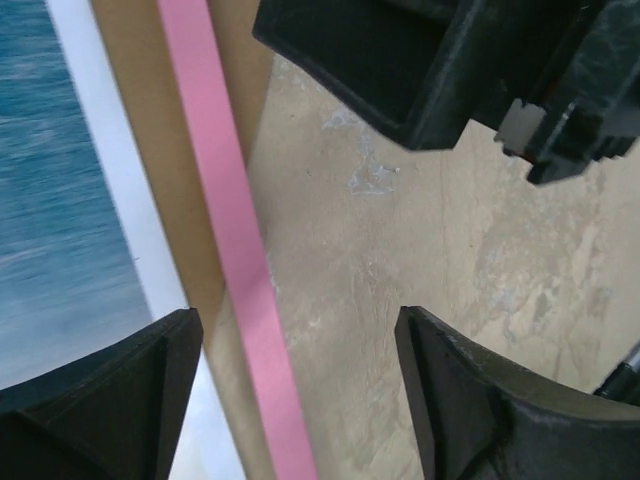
Operator: Less than 11cm from the camera: is that where point (41, 384) is? Reply YES or NO.
Robot: YES
Operator: Less than 70cm from the camera: is that where point (589, 217) is? Reply YES or NO.
Robot: YES
Operator: Less than 4cm from the camera: is that where point (390, 110) is? Reply YES or NO.
Robot: NO
Operator: Less than 20cm from the camera: is that where point (424, 111) is? Reply YES or NO.
Robot: YES
Operator: Less than 50cm from the camera: is that where point (198, 261) is? Reply YES or NO.
Robot: YES
Operator: Less than 20cm from the camera: is that where point (399, 258) is? Reply YES or NO.
Robot: NO
